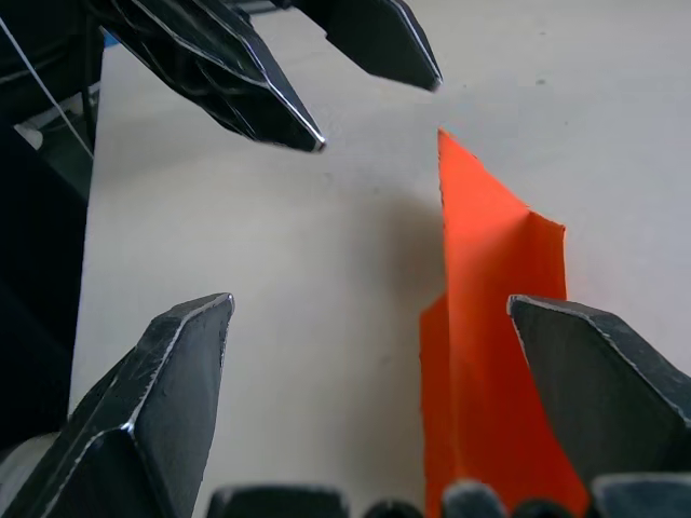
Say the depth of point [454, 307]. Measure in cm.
Roughly 12.9 cm from the viewpoint.

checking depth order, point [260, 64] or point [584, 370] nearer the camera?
Point [584, 370].

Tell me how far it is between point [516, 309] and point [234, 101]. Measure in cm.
Best guess: 9.0 cm.

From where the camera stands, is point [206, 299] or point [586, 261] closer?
Point [206, 299] sits closer.

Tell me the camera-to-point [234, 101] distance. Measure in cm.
Point [234, 101] sits about 11.2 cm away.

